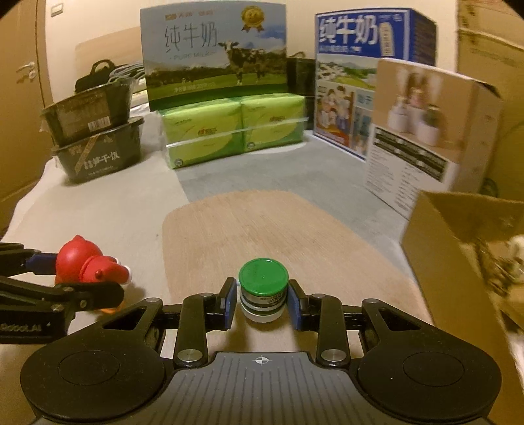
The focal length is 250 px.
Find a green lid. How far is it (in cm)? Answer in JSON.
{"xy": [263, 288], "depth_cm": 12.2}
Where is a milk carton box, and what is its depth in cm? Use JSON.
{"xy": [215, 55], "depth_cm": 35.1}
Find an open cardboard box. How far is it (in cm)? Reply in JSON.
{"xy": [458, 261], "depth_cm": 12.6}
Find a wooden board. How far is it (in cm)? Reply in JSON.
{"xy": [278, 225], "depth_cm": 25.8}
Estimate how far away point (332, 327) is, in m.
0.07
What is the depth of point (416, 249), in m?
0.19
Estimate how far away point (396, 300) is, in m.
0.17
